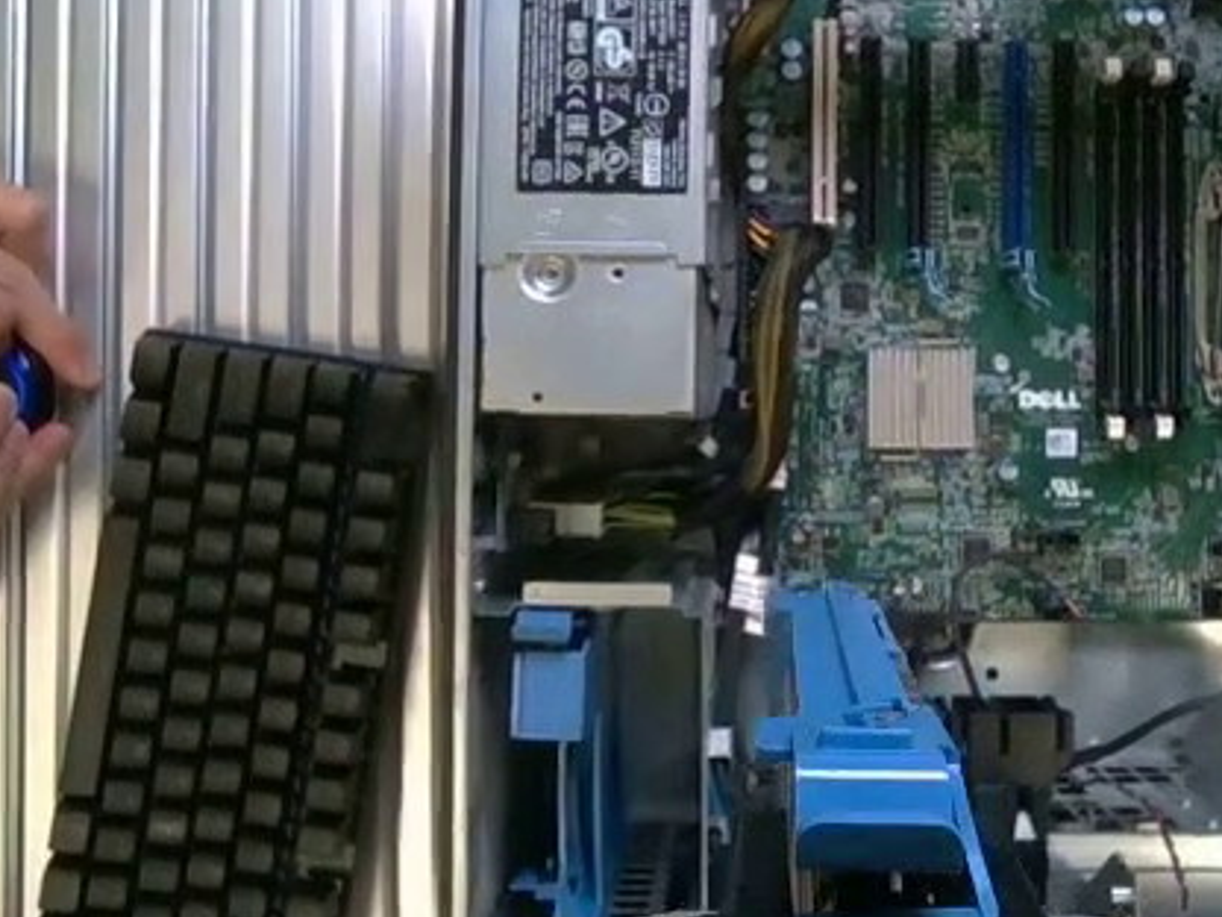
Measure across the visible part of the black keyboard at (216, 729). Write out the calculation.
Real size ≈ 12.3 cm
Edge pixels: (75, 706), (373, 755)
Apparent size = √((373 - 75)² + (755 - 706)²) = 302 px
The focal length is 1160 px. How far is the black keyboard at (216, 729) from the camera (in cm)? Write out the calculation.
Depth = focal length × real size / apparent size = 1160 × 12.3 / 302 = 47.2 cm
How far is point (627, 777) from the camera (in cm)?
48.2
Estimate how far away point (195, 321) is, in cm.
49.9
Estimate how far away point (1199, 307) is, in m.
0.490
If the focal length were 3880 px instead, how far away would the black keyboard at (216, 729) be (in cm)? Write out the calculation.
Depth = focal length × real size / apparent size = 3880 × 12.3 / 302 = 158.0 cm
